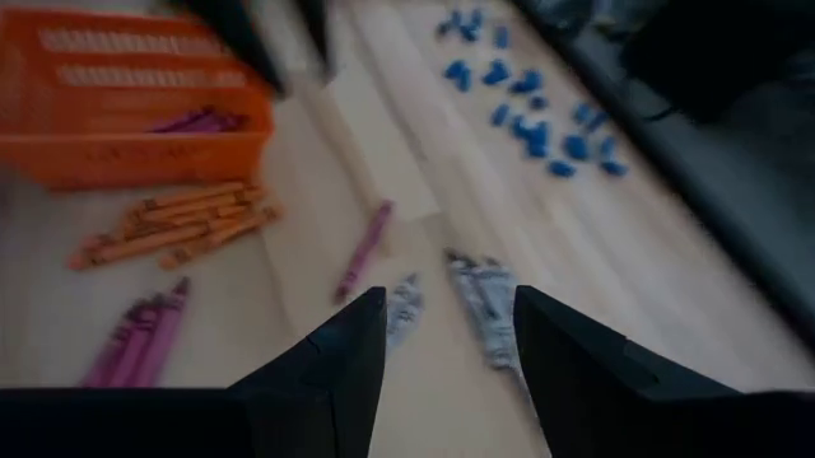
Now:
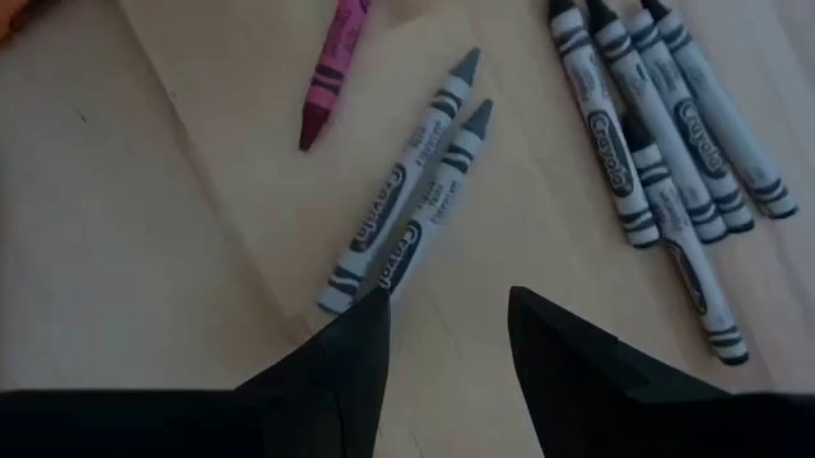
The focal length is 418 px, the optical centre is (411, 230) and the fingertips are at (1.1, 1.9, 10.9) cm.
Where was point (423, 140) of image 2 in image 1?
[389, 306]
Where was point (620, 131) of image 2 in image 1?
[485, 311]
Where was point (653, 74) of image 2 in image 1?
[496, 288]
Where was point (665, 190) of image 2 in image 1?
[507, 340]
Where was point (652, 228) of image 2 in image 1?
[504, 358]
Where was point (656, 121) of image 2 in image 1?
[500, 308]
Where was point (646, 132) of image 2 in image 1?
[497, 314]
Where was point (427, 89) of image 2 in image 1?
[393, 286]
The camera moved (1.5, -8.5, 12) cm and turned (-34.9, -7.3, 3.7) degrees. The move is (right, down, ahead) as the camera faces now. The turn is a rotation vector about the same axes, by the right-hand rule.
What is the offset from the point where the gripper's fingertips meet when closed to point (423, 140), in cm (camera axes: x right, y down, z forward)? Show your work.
Match in image 1: (389, 306)
Lens distortion: small
With the camera's turn undone = (389, 306) rotated by (34.9, 7.3, -3.7) degrees = (441, 38)
Disparity in y = 38 − 140 = -102 px
Pixels from centre = 38 − 230 = -192 px
Depth = (focal length × move down − pixels from centre × move ahead) ÷ disparity = (418 × (-8.5) − (-192) × 12) ÷ (-102) = (-3553 − (-2304)) ÷ (-102) = -1249 ÷ (-102) = 12.2 cm
Right of the camera = (x − centre x) × depth ÷ focal length = (423 − 411) × 12.2 ÷ 418 = 0.4 cm
Down from the camera = (y − centre y) × depth ÷ focal length = (140 − 230) × 12.2 ÷ 418 = -2.6 cm
Offset = (right, down, depth) − fingertips = (0.4, -2.6, 12.2) − (1.1, 1.9, 10.9) = (-0.7, -4.5, 1.3) cm
Would closing now pinch that exact spot? no
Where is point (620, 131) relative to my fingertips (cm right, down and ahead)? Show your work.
Match in image 1: (485, 311)
Lens distortion: small
With the camera's turn undone = (485, 311) rotated by (34.9, 7.3, -3.7) degrees = (548, 35)
Disparity in y = 35 − 131 = -96 px
Pixels from centre = 35 − 230 = -195 px
Depth = (focal length × move down − pixels from centre × move ahead) ÷ disparity = (418 × (-8.5) − (-195) × 12) ÷ (-96) = (-3553 − (-2340)) ÷ (-96) = -1213 ÷ (-96) = 12.6 cm
Right of the camera = (x − centre x) × depth ÷ focal length = (620 − 411) × 12.6 ÷ 418 = 6.3 cm
Down from the camera = (y − centre y) × depth ÷ focal length = (131 − 230) × 12.6 ÷ 418 = -3.0 cm
Offset = (right, down, depth) − fingertips = (6.3, -3.0, 12.6) − (1.1, 1.9, 10.9) = (5.2, -4.9, 1.7) cm
Would closing now pinch that exact spot? no
